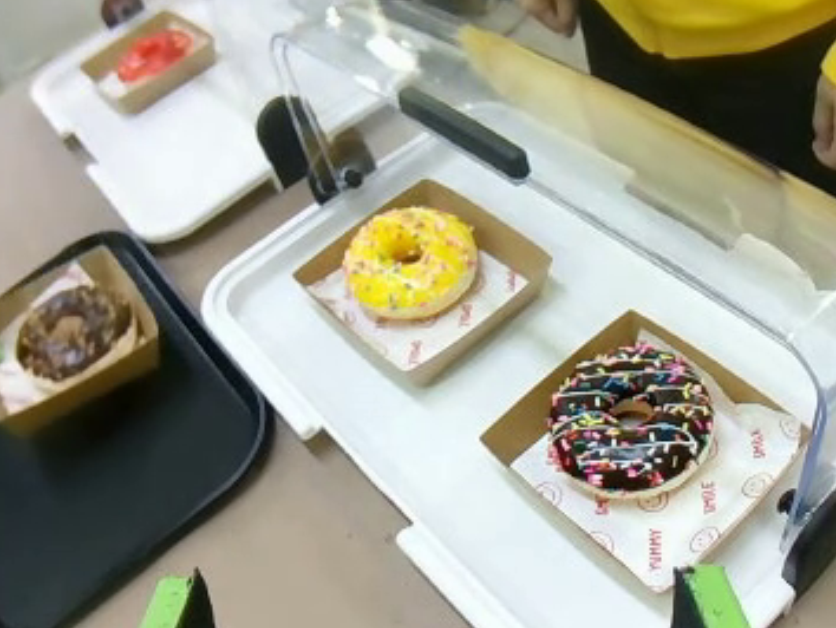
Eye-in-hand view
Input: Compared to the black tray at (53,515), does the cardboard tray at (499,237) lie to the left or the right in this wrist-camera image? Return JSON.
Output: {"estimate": "right"}
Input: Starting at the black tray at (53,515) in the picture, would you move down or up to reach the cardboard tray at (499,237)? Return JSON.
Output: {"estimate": "up"}
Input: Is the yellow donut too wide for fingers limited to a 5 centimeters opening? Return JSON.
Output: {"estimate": true}
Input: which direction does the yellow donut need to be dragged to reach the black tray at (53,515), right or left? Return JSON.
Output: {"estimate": "left"}
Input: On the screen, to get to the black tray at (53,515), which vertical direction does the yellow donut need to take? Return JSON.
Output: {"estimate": "down"}
